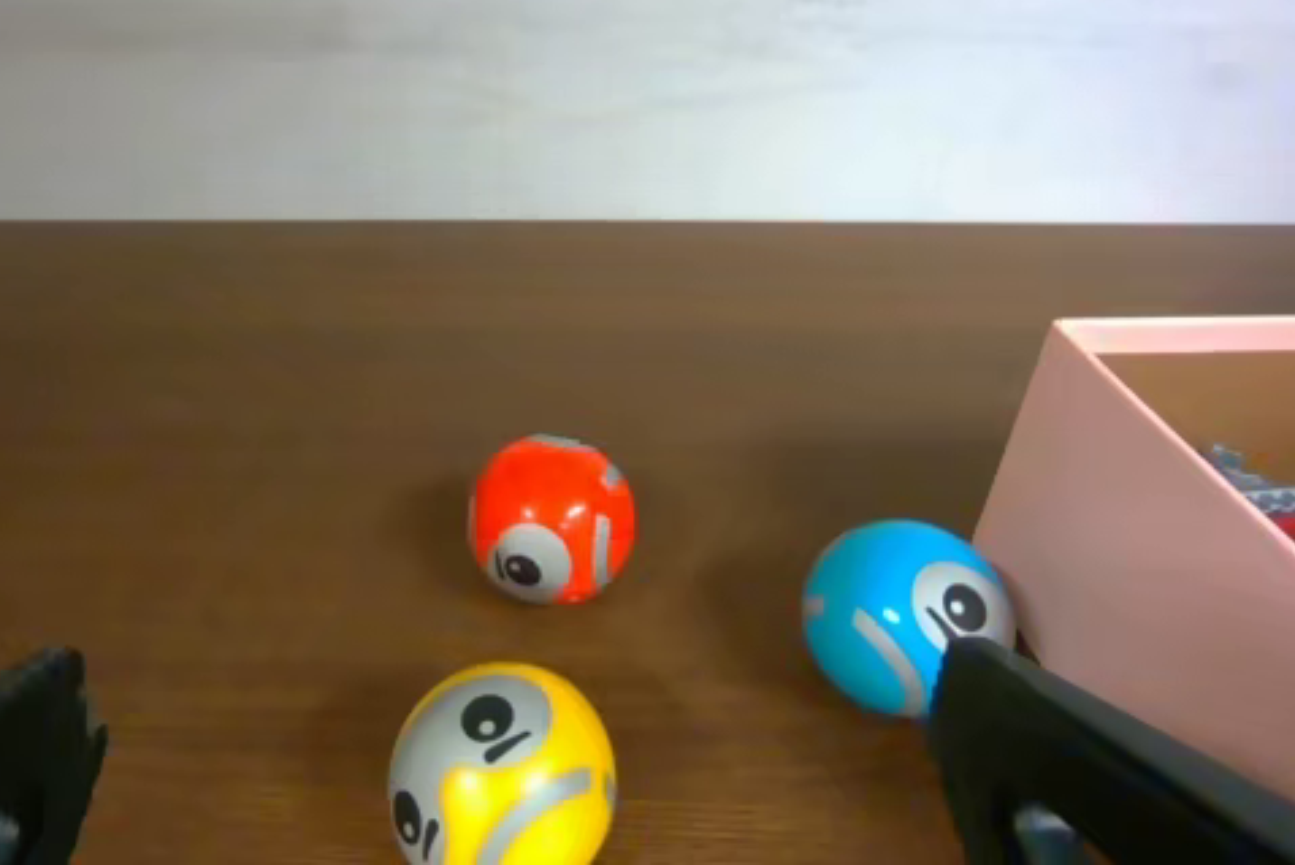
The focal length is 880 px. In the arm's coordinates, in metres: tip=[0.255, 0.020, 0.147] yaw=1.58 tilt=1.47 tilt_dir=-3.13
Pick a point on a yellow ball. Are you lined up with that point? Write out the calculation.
Yellow ball: pixel (505, 760)
Spot straight below the gripper: below the image
Error right in the image ≈ -0.004 m
Error up in the image ≈ 0.063 m
Image right, in the arm's axes = (cos(yaw), sin(yaw)) = (cos(1.58), sin(1.58)) = (-0.009, 1.000)
Image up, in the arm's axes = (-sin(yaw), cos(yaw)) = (-1.000, -0.009)
Move = error right * image right + error up * image up = -0.004 * (-0.009, 1.000) + 0.063 * (-1.000, -0.009) = (-0.063, -0.005) m
Goal = tip + move = (0.255, 0.020) + (-0.063, -0.005) = (0.192, 0.015) m
Distance to move = sqrt((-0.063)^2 + (-0.005)^2) = 0.063 m
Lined up (within 0.02 m)? 0.063 >= 0.02, so no
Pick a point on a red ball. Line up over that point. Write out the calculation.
Red ball: pixel (554, 500)
Spot straight below the gripper: below the image
Error right in the image ≈ 0.009 m
Error up in the image ≈ 0.163 m
Image right, in the arm's axes = (cos(yaw), sin(yaw)) = (cos(1.58), sin(1.58)) = (-0.009, 1.000)
Image up, in the arm's axes = (-sin(yaw), cos(yaw)) = (-1.000, -0.009)
Move = error right * image right + error up * image up = 0.009 * (-0.009, 1.000) + 0.163 * (-1.000, -0.009) = (-0.163, 0.008) m
Goal = tip + move = (0.255, 0.020) + (-0.163, 0.008) = (0.092, 0.028) m
Distance to move = sqrt((-0.163)^2 + 0.008^2) = 0.163 m
Lined up before the move (within 0.02 m)? 0.163 >= 0.02, so no
